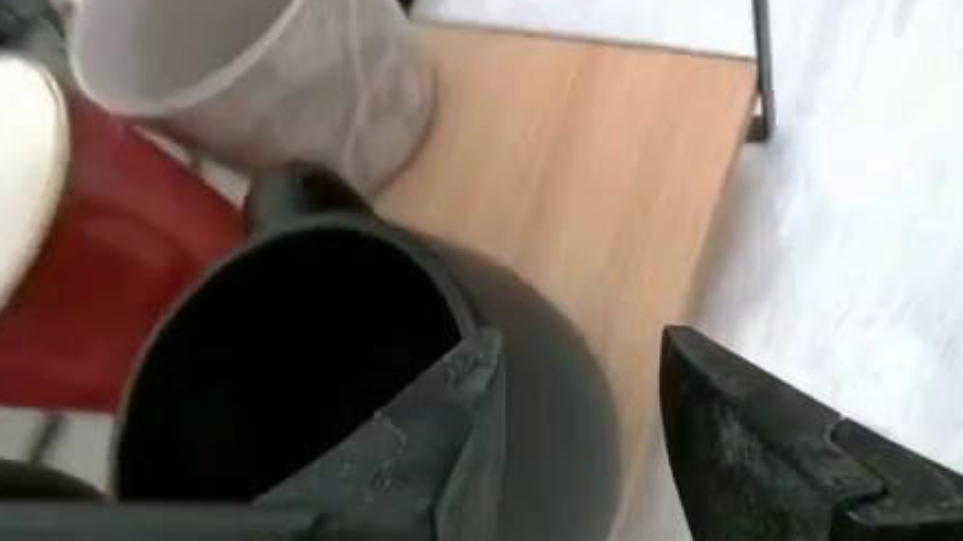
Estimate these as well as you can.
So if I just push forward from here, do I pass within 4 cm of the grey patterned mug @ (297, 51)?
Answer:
No
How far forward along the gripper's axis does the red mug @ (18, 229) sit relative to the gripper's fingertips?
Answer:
Close to 5.6 cm.
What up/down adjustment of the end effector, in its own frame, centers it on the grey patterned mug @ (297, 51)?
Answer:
Go 3.9 cm up.
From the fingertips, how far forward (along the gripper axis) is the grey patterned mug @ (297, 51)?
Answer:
11.0 cm more.
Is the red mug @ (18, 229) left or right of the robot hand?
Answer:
left
